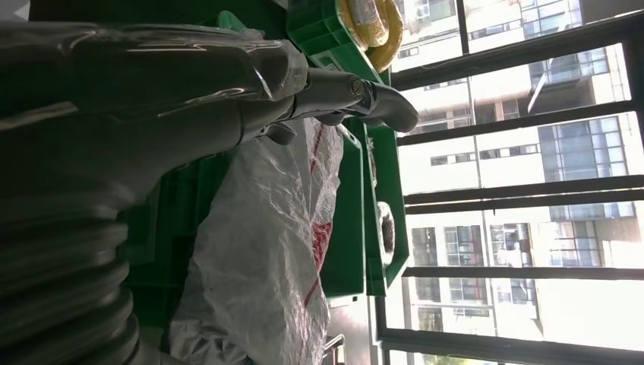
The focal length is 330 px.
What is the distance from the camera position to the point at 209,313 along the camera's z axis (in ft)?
0.595

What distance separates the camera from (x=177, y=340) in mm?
180

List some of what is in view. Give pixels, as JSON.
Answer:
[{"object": "crate", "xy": [349, 220]}]

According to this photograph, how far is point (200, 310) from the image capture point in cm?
18.2
